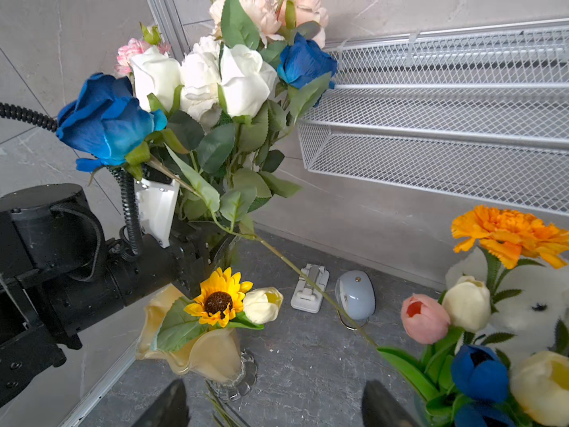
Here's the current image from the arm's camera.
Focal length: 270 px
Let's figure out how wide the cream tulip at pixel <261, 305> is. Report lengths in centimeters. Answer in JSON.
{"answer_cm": 3.8}
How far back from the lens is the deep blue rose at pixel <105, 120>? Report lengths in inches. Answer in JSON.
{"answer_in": 6.7}
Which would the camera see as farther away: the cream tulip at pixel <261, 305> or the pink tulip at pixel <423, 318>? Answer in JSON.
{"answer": "cream tulip"}
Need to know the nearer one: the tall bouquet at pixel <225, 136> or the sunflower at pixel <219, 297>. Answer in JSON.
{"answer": "tall bouquet"}
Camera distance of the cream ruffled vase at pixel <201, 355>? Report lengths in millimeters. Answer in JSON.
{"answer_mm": 337}
